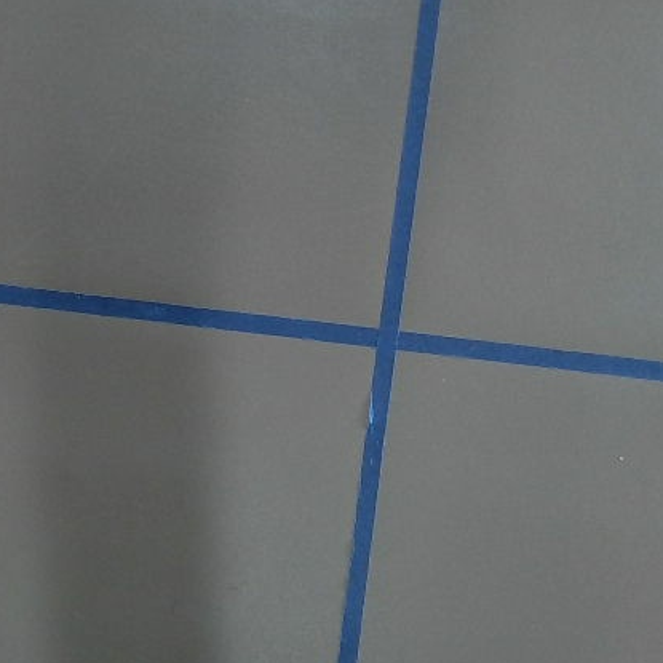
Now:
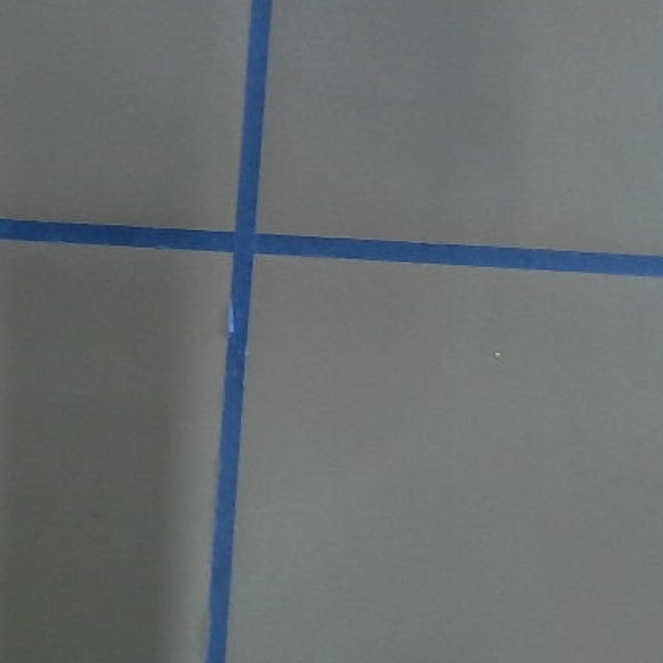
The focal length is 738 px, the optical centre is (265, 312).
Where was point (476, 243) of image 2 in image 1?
[607, 351]
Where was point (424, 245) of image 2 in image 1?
[557, 350]
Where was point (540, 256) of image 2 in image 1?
out of view
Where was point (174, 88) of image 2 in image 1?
[329, 189]
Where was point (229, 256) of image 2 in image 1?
[372, 350]
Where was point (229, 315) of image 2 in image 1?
[369, 406]
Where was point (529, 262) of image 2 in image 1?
[656, 372]
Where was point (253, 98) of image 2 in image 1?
[403, 202]
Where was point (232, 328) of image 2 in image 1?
[372, 418]
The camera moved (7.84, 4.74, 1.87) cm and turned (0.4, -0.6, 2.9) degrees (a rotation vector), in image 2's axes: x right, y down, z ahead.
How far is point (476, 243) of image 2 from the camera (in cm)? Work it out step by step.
In image 1: (607, 351)
Lens distortion: small
Corrected for the turn = (607, 351) rotated by (-0.4, 0.6, -2.9) degrees = (618, 339)
Parallax in x = 618 - 476 = 142 px
Pixels from centre = 618 - 265 = 353 px
Depth = (focal length · move right - pixels from centre · move ahead) / parallax = (738 · 7.84 - 353 · 1.87) / 142 = (5785.92 - 660.11) / 142 = 5125.81 / 142 = 36.1 cm
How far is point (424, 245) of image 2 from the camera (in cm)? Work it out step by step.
In image 1: (557, 350)
Lens distortion: small
Corrected for the turn = (557, 350) rotated by (-0.4, 0.6, -2.9) degrees = (568, 340)
Parallax in x = 568 - 424 = 144 px
Pixels from centre = 568 - 265 = 303 px
Depth = (focal length · move right - pixels from centre · move ahead) / parallax = (738 · 7.84 - 303 · 1.87) / 144 = (5785.92 - 566.61) / 144 = 5219.31 / 144 = 36.2 cm
